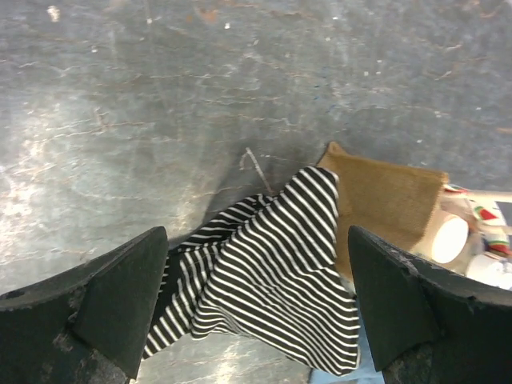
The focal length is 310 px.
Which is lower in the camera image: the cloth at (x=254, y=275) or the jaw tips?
The cloth at (x=254, y=275).

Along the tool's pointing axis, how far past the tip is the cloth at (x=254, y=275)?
About 5.8 cm.

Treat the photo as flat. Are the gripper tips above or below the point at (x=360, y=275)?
Above.

